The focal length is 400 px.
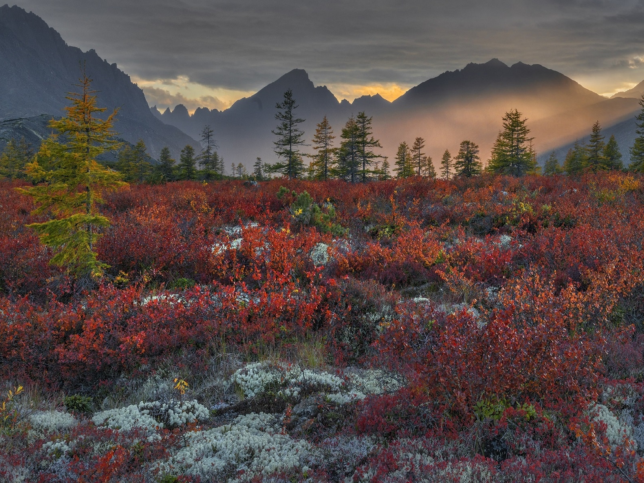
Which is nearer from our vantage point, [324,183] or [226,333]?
[226,333]

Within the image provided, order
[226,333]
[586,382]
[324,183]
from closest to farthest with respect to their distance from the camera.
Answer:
[586,382], [226,333], [324,183]

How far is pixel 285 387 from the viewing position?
4.82 m

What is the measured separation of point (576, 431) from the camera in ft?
10.1

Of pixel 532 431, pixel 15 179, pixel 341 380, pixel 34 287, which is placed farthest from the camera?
pixel 15 179

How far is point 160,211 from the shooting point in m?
13.2

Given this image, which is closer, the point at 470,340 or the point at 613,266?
the point at 470,340

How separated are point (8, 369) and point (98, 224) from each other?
435 cm

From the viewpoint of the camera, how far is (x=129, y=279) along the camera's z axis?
8.57 metres

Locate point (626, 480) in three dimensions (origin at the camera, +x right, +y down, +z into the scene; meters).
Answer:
(2.10, 1.64, 2.63)

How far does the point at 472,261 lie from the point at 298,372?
548cm

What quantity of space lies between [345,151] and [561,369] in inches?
1510

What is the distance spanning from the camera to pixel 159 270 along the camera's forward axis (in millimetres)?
8606

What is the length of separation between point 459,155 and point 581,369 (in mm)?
43509

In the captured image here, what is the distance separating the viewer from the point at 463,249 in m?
9.09

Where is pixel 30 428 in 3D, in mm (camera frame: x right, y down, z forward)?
(-2849, 1835, 4007)

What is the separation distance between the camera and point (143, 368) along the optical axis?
5.56 metres

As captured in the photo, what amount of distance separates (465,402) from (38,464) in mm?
3793

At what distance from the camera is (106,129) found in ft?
31.2

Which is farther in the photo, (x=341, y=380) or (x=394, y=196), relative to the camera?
(x=394, y=196)

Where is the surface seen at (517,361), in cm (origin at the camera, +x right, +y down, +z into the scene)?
(191, 117, 377)

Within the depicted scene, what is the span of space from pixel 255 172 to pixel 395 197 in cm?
4535

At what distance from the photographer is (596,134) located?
47.5 meters
